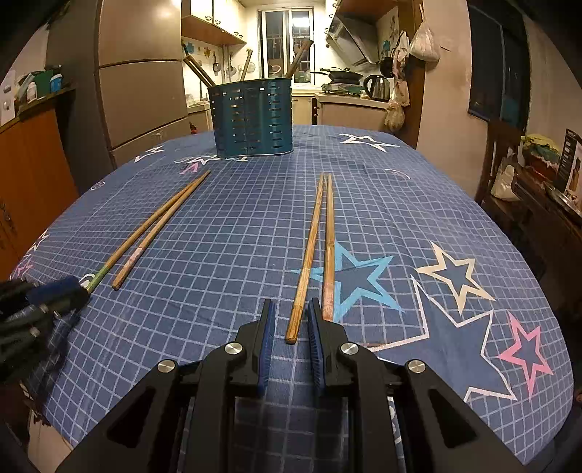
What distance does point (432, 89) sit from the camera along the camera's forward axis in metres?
0.840

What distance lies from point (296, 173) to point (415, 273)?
211mm

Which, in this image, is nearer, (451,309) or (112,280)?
(451,309)

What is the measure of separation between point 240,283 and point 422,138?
1.393 metres

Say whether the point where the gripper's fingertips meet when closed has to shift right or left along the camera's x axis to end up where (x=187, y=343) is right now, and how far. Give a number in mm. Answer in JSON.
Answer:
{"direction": "left", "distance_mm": 62}

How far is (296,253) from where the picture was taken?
174 mm

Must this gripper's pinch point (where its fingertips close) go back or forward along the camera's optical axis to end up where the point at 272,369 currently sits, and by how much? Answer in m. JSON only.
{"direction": "back", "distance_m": 0.025}

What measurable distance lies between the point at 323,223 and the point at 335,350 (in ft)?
0.452

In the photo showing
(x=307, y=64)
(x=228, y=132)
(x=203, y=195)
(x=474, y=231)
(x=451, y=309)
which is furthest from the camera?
(x=307, y=64)

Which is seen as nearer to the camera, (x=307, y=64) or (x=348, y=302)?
(x=348, y=302)

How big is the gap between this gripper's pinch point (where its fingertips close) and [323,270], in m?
0.042

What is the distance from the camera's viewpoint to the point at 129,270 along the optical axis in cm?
16.0

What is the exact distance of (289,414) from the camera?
0.279 feet

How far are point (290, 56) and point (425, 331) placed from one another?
12.029ft

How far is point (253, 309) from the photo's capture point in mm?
135

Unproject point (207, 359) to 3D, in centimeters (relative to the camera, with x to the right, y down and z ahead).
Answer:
(-3.0, 4.0, 7.0)

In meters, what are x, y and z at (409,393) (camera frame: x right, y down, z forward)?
(0.039, 0.047, 0.054)

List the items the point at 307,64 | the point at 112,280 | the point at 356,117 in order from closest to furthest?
1. the point at 112,280
2. the point at 356,117
3. the point at 307,64

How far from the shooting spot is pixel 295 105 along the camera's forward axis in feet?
7.985

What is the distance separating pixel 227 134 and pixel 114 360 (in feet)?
1.236

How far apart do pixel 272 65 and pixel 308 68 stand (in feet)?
1.758

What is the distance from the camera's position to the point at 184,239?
7.60 inches

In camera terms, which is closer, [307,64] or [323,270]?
[323,270]

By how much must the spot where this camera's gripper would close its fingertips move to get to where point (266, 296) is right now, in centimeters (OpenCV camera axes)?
(-1.7, -0.5, 1.4)

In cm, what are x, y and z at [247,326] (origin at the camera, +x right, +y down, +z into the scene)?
(-1.9, 3.5, 9.5)

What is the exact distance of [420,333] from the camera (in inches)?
4.46

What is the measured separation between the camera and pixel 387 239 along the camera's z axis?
18.3 centimetres
